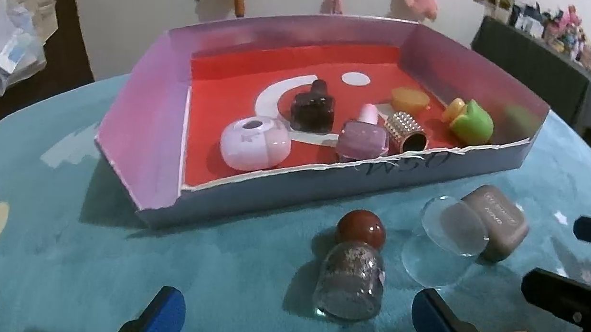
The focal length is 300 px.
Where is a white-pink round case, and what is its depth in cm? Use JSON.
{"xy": [255, 143], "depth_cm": 17.4}
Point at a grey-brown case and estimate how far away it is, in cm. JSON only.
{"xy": [496, 222], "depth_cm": 15.0}
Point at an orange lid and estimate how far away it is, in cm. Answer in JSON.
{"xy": [410, 100], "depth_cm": 24.6}
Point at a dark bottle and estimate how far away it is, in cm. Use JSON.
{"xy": [312, 108], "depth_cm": 22.0}
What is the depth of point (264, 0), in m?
0.933
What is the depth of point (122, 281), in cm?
13.9
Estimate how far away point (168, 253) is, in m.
0.153
